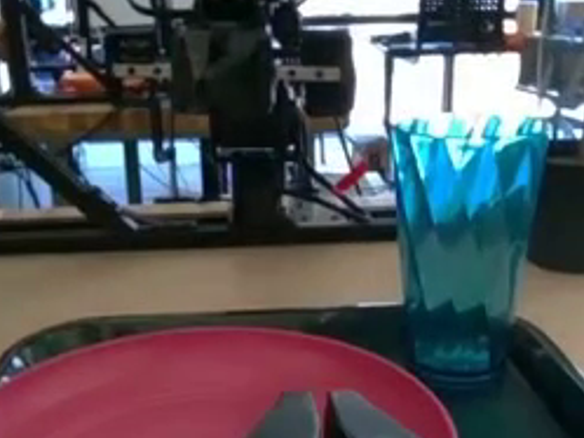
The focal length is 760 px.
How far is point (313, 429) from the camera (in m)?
0.090
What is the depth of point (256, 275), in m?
0.712
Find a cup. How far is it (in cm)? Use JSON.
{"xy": [470, 162], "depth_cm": 42.2}
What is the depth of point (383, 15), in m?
4.678
